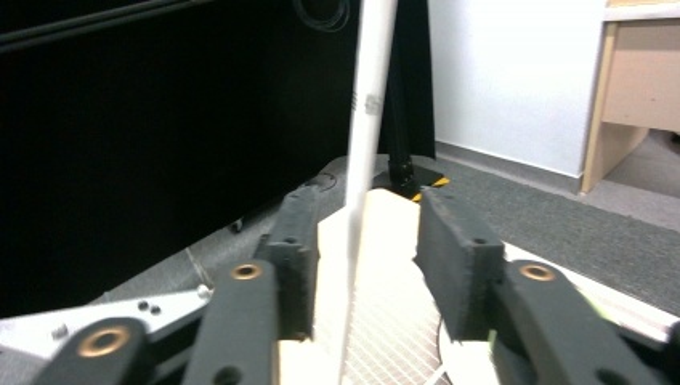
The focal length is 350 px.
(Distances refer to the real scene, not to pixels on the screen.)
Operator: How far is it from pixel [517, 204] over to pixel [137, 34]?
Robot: 1.54 meters
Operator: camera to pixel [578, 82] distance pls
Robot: 1.24 meters
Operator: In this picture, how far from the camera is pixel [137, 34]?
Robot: 1.11 meters
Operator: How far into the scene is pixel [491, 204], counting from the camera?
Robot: 1.49 meters
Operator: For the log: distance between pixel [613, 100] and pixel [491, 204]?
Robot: 0.56 meters
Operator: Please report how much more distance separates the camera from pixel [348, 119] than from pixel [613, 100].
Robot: 0.55 meters
